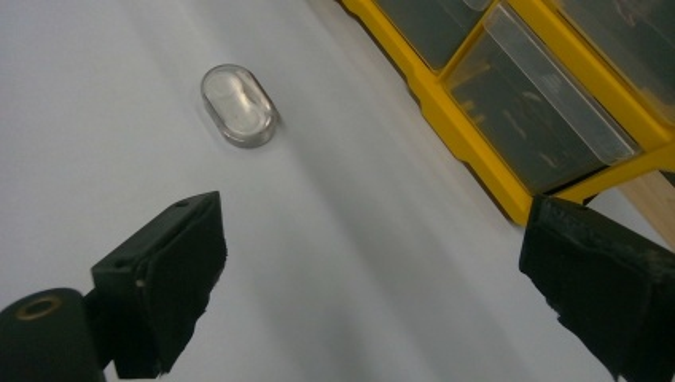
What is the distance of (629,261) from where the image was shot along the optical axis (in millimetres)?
61

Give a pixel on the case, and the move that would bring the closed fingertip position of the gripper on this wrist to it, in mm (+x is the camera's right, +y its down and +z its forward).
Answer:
[239,104], offset (-77, -67, 130)

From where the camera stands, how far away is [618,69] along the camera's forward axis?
0.18 metres

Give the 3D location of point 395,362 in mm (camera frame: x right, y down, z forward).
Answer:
(37, 109, 219)

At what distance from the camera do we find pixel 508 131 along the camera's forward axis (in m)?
0.25

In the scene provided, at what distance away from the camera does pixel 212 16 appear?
0.946ft

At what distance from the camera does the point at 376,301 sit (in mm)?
231

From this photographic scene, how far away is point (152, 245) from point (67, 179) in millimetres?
201

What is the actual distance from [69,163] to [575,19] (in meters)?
0.31

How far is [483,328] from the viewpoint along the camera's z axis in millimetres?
241

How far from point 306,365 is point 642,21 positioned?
9.96 inches

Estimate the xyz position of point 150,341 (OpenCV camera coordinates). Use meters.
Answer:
(-0.034, 0.027, 0.062)

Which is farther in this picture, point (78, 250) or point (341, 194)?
point (341, 194)

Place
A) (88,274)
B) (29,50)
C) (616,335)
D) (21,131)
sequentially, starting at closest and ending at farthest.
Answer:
(616,335) < (88,274) < (21,131) < (29,50)

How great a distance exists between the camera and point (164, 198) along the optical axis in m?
0.22

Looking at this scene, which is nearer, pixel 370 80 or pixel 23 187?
pixel 23 187

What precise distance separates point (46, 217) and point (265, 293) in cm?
13.7

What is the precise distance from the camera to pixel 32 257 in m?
0.20

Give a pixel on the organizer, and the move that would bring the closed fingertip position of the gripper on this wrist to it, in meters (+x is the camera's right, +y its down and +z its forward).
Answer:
(444, 96), offset (0.079, -0.083, 0.168)
